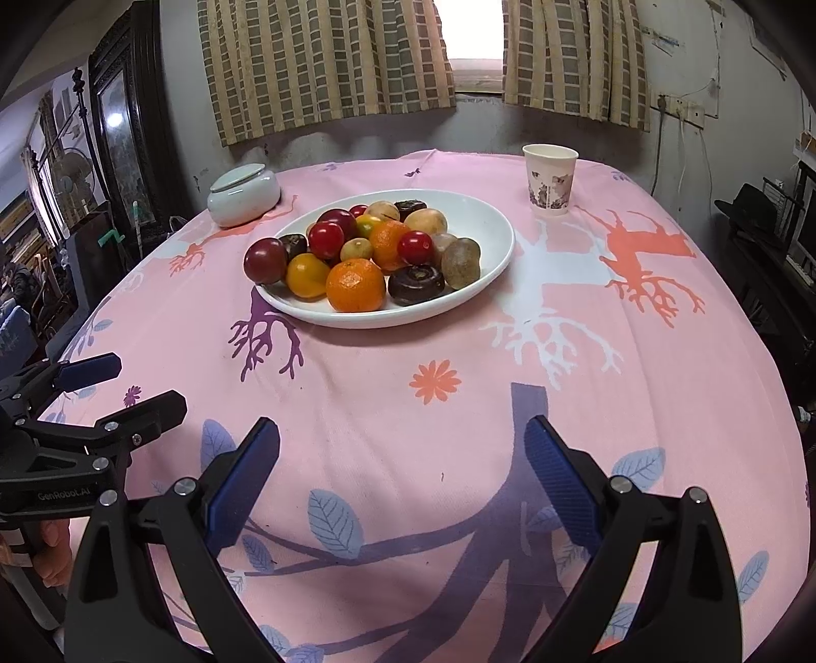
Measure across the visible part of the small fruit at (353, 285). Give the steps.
True size ~ 4.5 cm
Edges: (326, 285), (385, 285)
Size in pixels = 385 - 326 = 59 px
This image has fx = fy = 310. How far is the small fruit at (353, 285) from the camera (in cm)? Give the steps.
Distance = focal length * true size / size in pixels = 310 * 4.5 / 59 = 23.6 cm
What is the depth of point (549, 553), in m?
0.115
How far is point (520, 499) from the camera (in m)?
0.140
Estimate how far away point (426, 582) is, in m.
0.115
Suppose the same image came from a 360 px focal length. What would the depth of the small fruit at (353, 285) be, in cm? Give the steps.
Distance = focal length * true size / size in pixels = 360 * 4.5 / 59 = 27.5 cm
